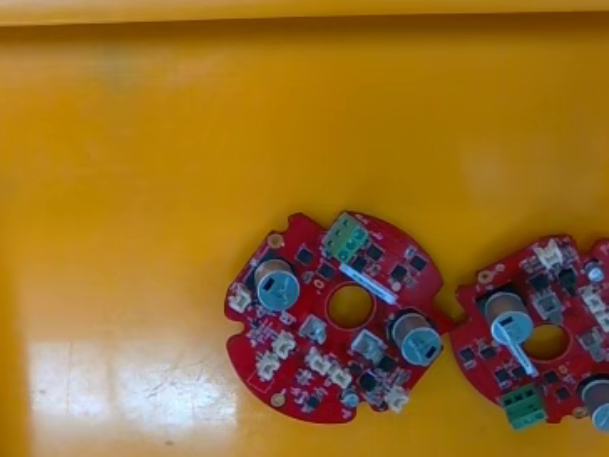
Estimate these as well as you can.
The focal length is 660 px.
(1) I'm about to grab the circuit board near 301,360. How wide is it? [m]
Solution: 0.09
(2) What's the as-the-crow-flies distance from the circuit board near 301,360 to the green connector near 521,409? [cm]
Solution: 10
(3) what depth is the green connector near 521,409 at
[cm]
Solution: 28
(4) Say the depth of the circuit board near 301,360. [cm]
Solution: 27
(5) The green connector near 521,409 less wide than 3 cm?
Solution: Yes
